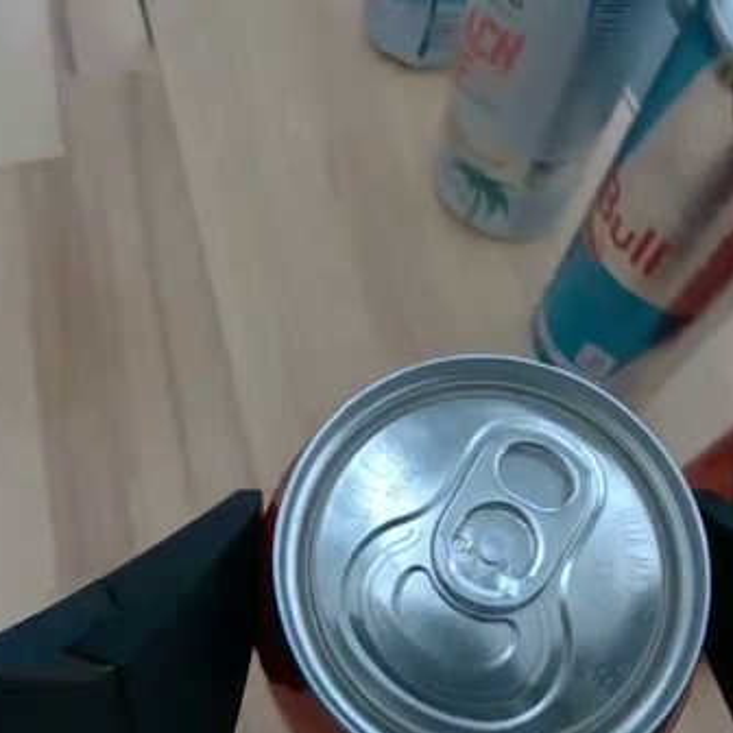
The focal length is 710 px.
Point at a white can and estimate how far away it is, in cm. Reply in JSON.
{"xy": [548, 51], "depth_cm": 19.5}
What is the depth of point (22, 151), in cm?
32.7
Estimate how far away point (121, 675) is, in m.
0.06
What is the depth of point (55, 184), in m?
0.32
